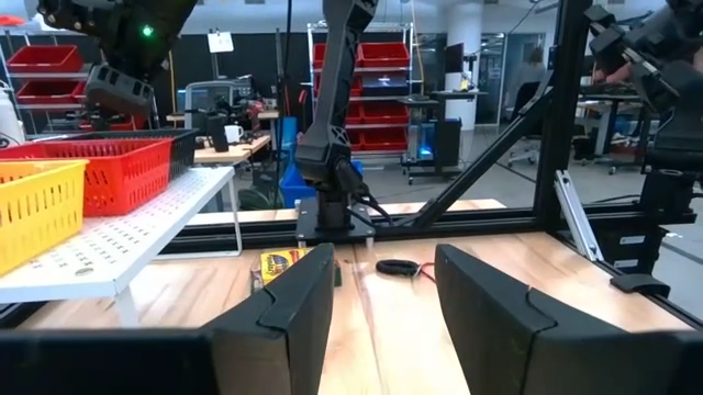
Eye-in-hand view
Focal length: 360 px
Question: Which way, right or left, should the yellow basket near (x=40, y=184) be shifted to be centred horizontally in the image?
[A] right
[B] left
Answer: [A] right

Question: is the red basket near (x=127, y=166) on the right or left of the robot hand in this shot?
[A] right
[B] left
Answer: [B] left

